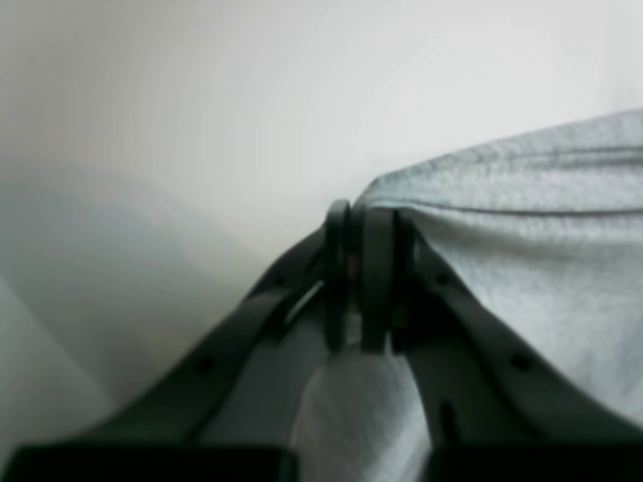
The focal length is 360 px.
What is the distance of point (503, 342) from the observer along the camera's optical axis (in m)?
0.064

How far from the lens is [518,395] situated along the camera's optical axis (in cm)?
5.3

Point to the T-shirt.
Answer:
[599,268]

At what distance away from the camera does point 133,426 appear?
2.13 inches

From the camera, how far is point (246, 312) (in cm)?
7.7

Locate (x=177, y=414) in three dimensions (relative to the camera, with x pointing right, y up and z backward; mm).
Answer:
(-21, -25, -56)

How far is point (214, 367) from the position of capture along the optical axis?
6.4cm

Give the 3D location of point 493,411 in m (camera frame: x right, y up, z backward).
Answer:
(0.028, -0.028, -0.056)

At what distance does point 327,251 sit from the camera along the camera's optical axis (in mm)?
97

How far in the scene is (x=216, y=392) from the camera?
59mm

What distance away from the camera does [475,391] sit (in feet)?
0.204
